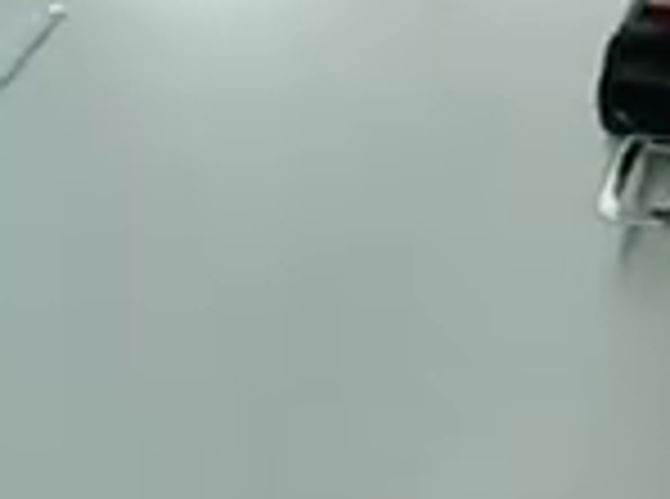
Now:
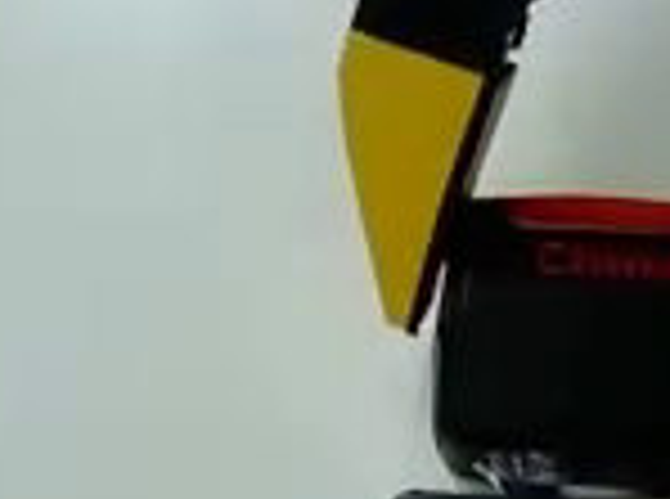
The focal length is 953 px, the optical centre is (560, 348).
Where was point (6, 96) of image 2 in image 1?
[125, 220]
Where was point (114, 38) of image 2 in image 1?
[219, 171]
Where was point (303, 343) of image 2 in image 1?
[377, 443]
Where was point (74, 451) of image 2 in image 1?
out of view
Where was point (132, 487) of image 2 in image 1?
out of view
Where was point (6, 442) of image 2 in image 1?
out of view
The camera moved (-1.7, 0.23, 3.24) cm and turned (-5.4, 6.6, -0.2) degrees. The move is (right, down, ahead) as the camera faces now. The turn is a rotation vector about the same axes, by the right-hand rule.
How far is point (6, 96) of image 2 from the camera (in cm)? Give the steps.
Same point in image 1: (125, 220)
Lens distortion: too large to triangulate
Depth: about 21.2 cm
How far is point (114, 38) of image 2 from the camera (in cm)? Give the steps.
Same point in image 1: (219, 171)
Lens distortion: too large to triangulate
Depth: about 22.1 cm
